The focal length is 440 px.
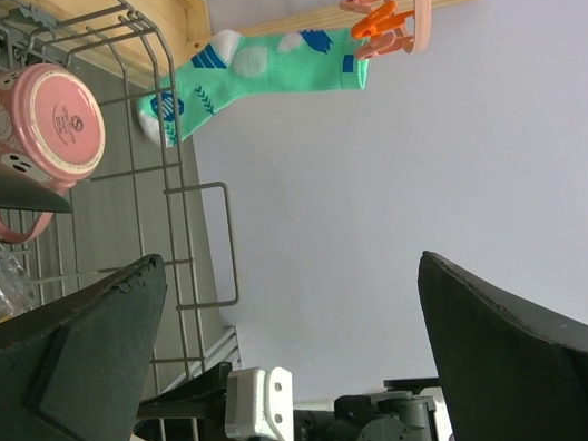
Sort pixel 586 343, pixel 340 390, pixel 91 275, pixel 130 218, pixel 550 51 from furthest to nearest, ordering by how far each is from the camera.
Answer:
pixel 340 390 > pixel 550 51 > pixel 130 218 > pixel 91 275 > pixel 586 343

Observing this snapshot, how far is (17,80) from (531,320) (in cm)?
32.4

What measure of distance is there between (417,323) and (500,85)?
46.5 cm

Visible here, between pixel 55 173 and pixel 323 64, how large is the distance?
15.55 inches

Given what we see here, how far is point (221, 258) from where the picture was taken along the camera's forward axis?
922mm

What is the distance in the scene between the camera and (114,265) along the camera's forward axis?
1.926ft

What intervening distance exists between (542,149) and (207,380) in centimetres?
70.2

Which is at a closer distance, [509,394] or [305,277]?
[509,394]

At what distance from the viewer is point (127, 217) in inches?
24.79

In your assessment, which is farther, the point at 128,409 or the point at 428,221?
the point at 428,221

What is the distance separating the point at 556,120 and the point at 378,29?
1.547 feet

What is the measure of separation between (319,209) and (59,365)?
795 mm

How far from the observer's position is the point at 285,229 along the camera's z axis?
0.890m

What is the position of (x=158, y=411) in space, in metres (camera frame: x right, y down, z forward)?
(-0.113, 0.159, 0.364)

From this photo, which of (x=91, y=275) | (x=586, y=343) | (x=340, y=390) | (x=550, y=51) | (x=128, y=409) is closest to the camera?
(x=586, y=343)

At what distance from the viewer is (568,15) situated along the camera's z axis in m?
0.734

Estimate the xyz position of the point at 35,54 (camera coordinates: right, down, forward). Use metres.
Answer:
(-0.276, -0.177, 0.450)

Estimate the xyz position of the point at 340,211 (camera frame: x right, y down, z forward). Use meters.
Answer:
(0.091, -0.019, 0.860)

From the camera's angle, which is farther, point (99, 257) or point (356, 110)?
point (356, 110)

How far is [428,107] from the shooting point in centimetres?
80.3

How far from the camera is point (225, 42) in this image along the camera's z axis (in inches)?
24.06

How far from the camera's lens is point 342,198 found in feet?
2.813

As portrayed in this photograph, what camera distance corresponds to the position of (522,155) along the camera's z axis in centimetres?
77.2
